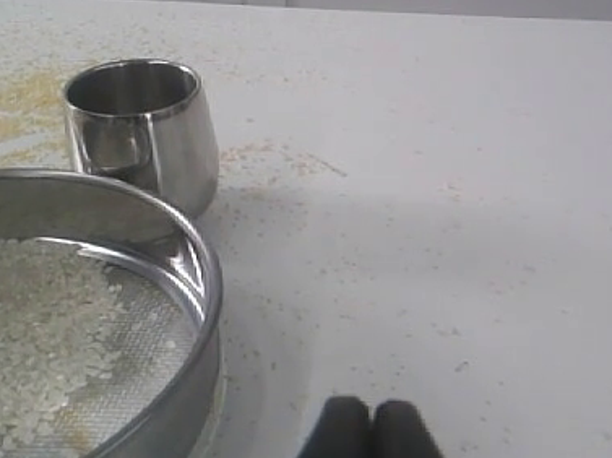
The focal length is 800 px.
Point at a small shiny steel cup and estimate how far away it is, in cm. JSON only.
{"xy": [140, 130], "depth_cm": 39.4}
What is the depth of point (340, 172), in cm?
49.9
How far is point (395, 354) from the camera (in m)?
0.370
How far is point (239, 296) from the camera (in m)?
0.405
